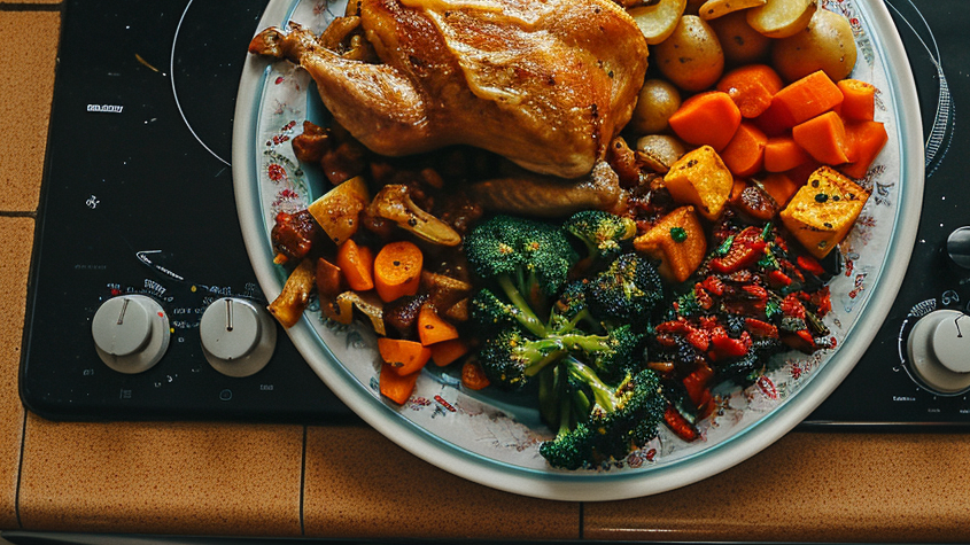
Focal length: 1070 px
how far away is the white ceramic plate at column 498, row 417 from the camera in this shot
a) 57.0cm
b) 118.9cm
Answer: a) 57.0cm
how far away is the surface at column 261, row 137 from the camera in this shot
a) 94.9cm
b) 59.7cm
Answer: b) 59.7cm
how far away is the roast chicken at column 480, row 57 from the camera in this shot
a) 36.9cm
b) 126.5cm
c) 83.9cm
d) 55.6cm
Answer: d) 55.6cm
how far away is the broccoli floret at column 605, row 418 from the camera in this shot
a) 86.6cm
b) 53.7cm
c) 225.0cm
d) 139.5cm
Answer: b) 53.7cm
